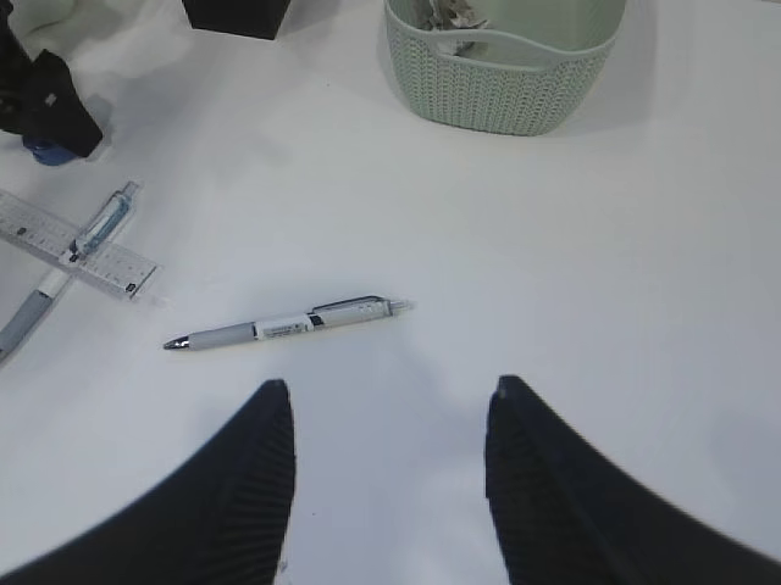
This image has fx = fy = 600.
The approach depth from the fingertips to the grey pen near 286,324 is about 0.22 metres.
Compared with the fingertips, the grey pen near 286,324 sits off to the side by 0.06 metres left.
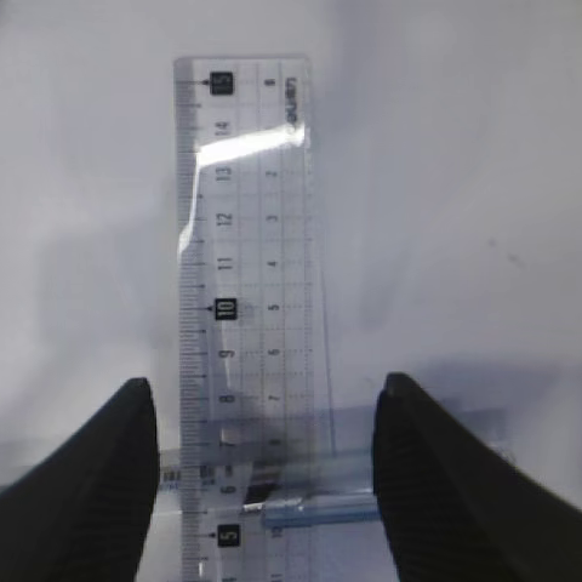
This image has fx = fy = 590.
The approach depth from the fingertips to the ruler near 244,304 is about 0.02 metres.
